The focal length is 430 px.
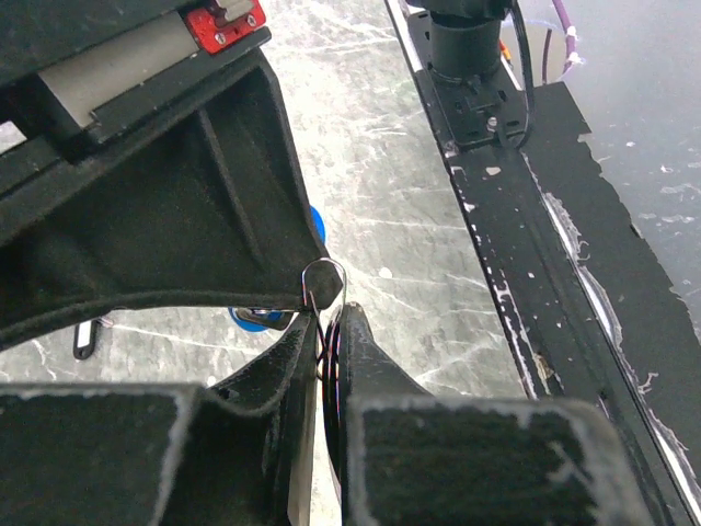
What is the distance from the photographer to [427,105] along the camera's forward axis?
41.4cm

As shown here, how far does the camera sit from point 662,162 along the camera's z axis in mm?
333

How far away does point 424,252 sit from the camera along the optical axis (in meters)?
0.34

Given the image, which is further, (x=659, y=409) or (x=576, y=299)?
(x=576, y=299)

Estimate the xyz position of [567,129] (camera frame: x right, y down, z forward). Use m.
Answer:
(0.187, -0.117, 0.364)

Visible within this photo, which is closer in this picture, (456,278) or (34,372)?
(456,278)

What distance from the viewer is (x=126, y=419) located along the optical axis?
34 mm

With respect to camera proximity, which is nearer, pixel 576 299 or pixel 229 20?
pixel 229 20

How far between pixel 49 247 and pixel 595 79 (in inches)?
17.58

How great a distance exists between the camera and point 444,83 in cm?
40.6

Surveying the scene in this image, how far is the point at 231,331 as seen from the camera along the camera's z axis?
34.7cm

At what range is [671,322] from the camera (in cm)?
27.8

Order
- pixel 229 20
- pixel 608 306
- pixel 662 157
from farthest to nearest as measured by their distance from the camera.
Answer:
pixel 662 157, pixel 608 306, pixel 229 20

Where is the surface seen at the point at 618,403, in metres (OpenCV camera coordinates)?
(0.168, 0.086, 0.265)

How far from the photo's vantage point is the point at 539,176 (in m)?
0.35

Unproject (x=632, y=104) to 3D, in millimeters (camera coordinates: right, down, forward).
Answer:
(243, -138, 364)

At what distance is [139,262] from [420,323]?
0.831ft

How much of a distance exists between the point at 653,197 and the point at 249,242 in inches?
13.18

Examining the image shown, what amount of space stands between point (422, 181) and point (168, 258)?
309 mm

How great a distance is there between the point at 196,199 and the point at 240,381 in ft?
0.14

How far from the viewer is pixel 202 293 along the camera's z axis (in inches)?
3.94

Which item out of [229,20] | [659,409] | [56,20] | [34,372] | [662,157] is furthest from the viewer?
[34,372]

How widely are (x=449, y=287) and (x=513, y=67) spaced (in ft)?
0.79
